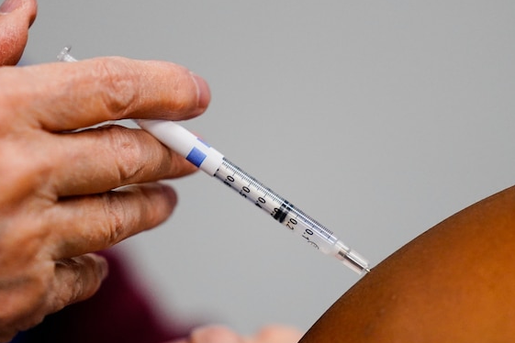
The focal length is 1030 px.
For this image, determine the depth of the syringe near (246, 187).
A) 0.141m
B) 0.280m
B) 0.280m
